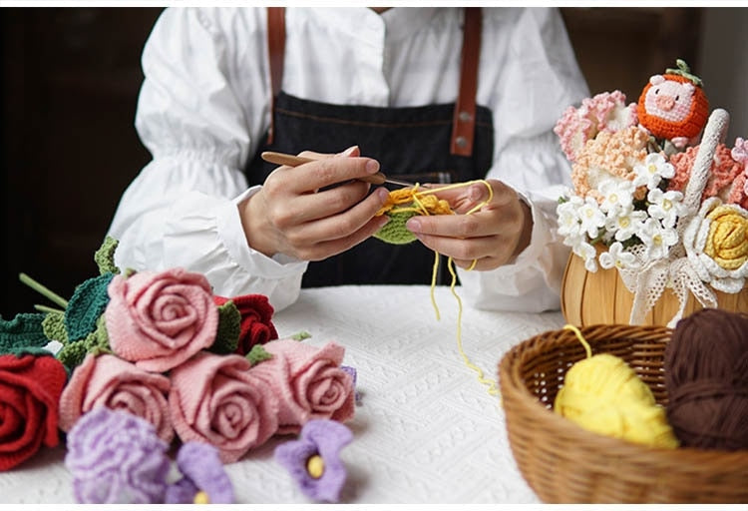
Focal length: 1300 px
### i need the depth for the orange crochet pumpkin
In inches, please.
44.3

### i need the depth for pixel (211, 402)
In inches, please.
37.8

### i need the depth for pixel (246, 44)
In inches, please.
58.2

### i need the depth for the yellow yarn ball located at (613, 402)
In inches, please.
36.7

